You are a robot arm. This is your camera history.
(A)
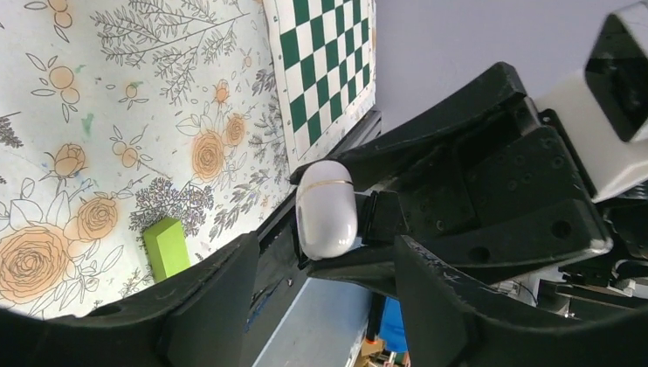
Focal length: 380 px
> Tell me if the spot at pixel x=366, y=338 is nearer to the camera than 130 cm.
Yes.
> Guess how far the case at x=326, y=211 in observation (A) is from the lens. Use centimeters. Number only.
16.1
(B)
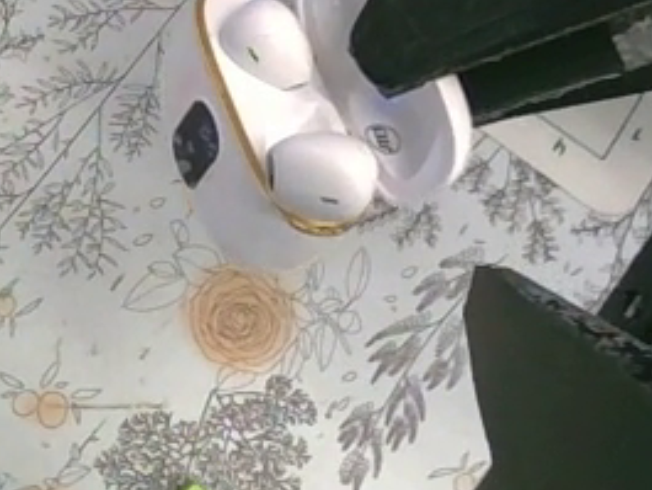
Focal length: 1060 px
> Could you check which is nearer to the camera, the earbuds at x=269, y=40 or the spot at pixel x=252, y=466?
earbuds at x=269, y=40
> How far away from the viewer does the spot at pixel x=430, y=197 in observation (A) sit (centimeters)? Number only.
21.7
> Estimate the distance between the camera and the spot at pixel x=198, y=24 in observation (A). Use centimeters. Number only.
28.5
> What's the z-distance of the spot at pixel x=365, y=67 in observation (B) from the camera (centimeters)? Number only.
18.2
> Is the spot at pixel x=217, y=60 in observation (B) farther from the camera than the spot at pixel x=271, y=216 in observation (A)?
No.
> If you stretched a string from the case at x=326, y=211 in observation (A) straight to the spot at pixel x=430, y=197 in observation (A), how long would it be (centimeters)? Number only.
8.3
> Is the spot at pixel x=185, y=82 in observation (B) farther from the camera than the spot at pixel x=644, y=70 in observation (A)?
Yes.
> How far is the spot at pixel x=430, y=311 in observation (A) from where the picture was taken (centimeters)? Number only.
9.2
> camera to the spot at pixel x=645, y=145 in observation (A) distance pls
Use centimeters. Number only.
15.0
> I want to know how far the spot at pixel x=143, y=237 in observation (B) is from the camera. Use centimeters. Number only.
40.2
